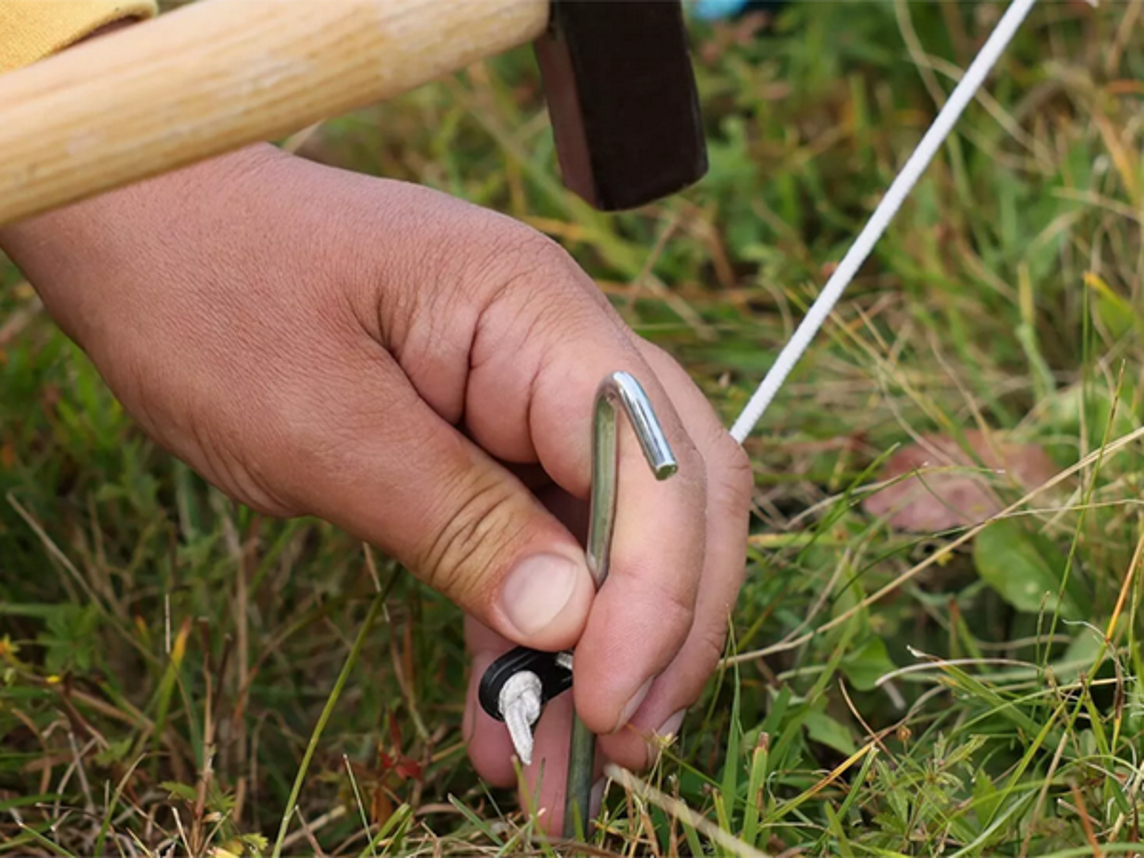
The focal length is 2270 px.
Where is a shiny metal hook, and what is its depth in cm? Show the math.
Location: (599, 540)
Opposite edges: (569, 837), (630, 376)
Size in the image = √((630 − 569)² + (837 − 376)²) = 465 px
Actual size ≈ 8.3 cm
Depth = focal length × actual size / size in the image = 2270 × 8.3 / 465 = 40.5 cm
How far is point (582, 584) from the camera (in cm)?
42.0
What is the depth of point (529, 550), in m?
0.421
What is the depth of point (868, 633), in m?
0.467
